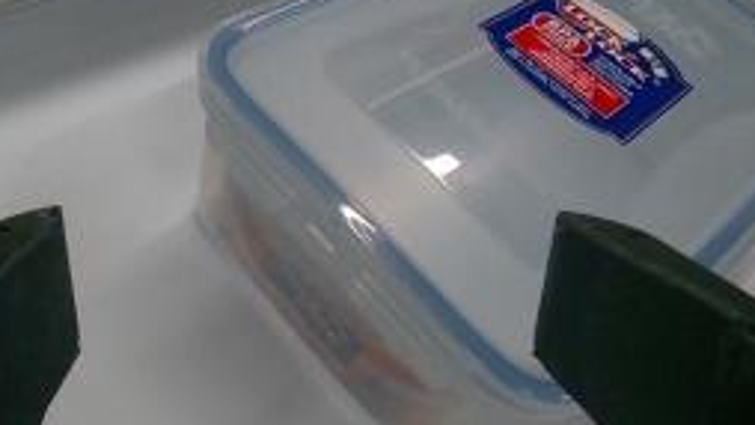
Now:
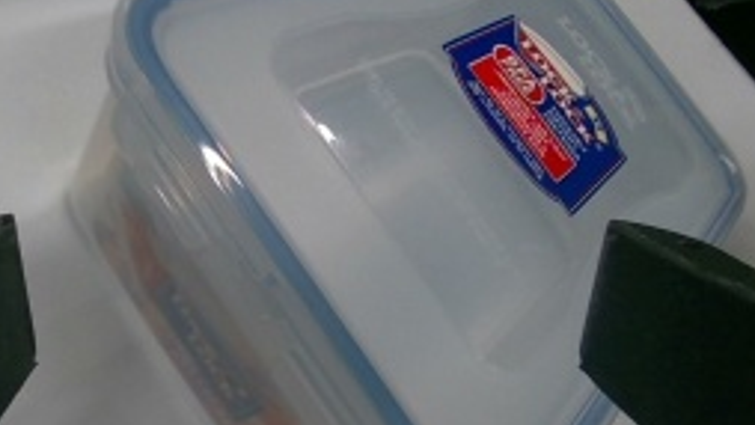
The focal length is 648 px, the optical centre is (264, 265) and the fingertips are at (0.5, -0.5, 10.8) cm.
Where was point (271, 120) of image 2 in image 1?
[327, 108]
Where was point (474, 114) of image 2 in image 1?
[516, 76]
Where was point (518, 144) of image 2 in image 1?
[562, 92]
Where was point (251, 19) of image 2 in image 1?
[306, 39]
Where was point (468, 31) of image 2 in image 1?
[505, 8]
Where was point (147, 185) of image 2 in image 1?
[239, 175]
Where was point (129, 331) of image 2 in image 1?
[253, 307]
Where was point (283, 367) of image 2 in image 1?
[360, 293]
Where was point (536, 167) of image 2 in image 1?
[583, 109]
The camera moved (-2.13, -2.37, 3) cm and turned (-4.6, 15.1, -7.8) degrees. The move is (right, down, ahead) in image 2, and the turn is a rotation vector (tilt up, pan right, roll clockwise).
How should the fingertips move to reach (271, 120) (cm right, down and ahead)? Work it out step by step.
In image 1: (327, 108)
Lens distortion: small
Without the rotation = (327, 108) rotated by (4.6, -15.1, 7.8) degrees = (180, 49)
Disparity in x = 180 - 271 = -91 px
Pixels from centre = 180 - 264 = -84 px
Depth = (focal length * move right - pixels from centre * move ahead) / disparity = (648 * (-2.13) - (-84) * 3) / (-91) = (-1380.24 - (-252)) / (-91) = -1128.24 / (-91) = 12.4 cm
Right of the camera = (x - centre x) * depth / focal length = (271 - 264) * 12.4 / 648 = 0.1 cm
Down from the camera = (y - centre y) * depth / focal length = (120 - 265) * 12.4 / 648 = -2.8 cm
From the fingertips = (right, down, depth) - fingertips = (0.1, -2.8, 12.4) - (0.5, -0.5, 10.8) = (-0.4, -2.3, 1.6) cm
Between the fingers? no
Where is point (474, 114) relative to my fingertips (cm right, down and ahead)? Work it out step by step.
In image 1: (516, 76)
Lens distortion: small
Without the rotation = (516, 76) rotated by (4.6, -15.1, 7.8) degrees = (363, 57)
Disparity in x = 363 - 474 = -111 px
Pixels from centre = 363 - 264 = 99 px
Depth = (focal length * move right - pixels from centre * move ahead) / disparity = (648 * (-2.13) - 99 * 3) / (-111) = (-1380.24 - 297) / (-111) = -1677.24 / (-111) = 15.1 cm
Right of the camera = (x - centre x) * depth / focal length = (474 - 264) * 15.1 / 648 = 4.9 cm
Down from the camera = (y - centre y) * depth / focal length = (114 - 265) * 15.1 / 648 = -3.5 cm
From the fingertips = (right, down, depth) - fingertips = (4.9, -3.5, 15.1) - (0.5, -0.5, 10.8) = (4.4, -3.0, 4.3) cm
Between the fingers? no
